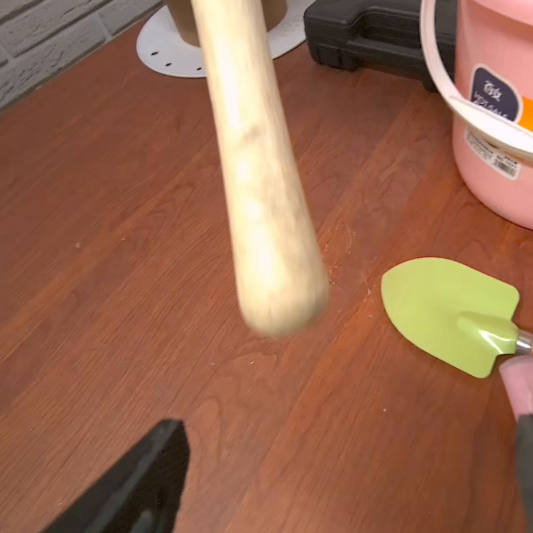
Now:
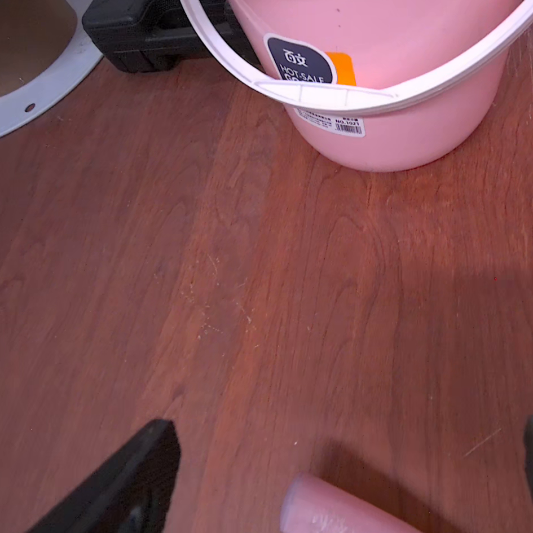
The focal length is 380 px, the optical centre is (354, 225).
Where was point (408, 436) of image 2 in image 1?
[492, 452]
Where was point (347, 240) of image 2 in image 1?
[475, 262]
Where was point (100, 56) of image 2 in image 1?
[300, 42]
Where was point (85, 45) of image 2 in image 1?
[289, 31]
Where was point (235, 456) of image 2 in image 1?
[329, 397]
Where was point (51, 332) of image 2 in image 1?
[203, 236]
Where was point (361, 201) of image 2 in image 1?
[497, 235]
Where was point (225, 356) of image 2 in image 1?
[341, 313]
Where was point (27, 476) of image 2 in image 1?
[156, 336]
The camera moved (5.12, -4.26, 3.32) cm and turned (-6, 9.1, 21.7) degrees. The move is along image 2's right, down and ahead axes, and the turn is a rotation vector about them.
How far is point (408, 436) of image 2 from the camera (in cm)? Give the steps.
Match in image 1: (492, 452)
Lens distortion: small, but non-square pixels can throw off triangulation
Depth ≈ 21.7 cm
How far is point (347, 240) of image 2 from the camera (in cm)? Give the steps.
Match in image 1: (475, 262)
Lens distortion: small
With the camera's turn undone = (475, 262) rotated by (6, -9.1, -21.7) degrees = (410, 188)
Disparity in x = 410 − 347 = 63 px
Pixels from centre = 410 − 354 = 56 px
Depth = (focal length × move right − pixels from centre × move ahead) ÷ disparity = (380 × 5.12 − 56 × 3.32) ÷ 63 = (1945.6 − 185.92) ÷ 63 = 1759.68 ÷ 63 = 27.9 cm
